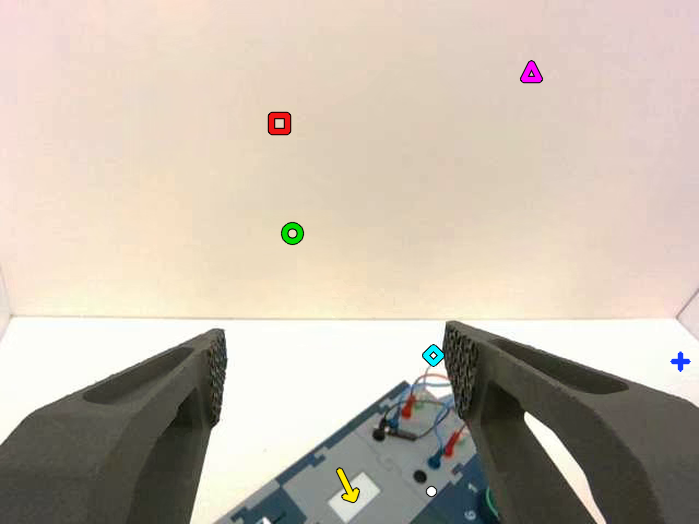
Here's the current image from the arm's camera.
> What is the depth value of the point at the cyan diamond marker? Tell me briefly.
About 725mm from the camera.
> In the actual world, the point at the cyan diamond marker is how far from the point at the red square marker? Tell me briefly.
About 408mm apart.
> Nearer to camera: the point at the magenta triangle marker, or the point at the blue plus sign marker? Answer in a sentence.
The point at the magenta triangle marker is nearer the lens.
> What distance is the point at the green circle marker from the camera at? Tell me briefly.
Roughly 631mm from the viewpoint.
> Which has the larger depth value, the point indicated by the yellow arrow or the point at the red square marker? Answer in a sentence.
The point at the red square marker is further.
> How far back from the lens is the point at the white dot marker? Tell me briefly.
Depth: 463mm.
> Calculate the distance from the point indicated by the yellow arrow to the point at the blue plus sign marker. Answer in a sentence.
It's about 668mm.
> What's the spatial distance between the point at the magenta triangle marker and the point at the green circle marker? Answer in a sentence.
It comes to 344mm.
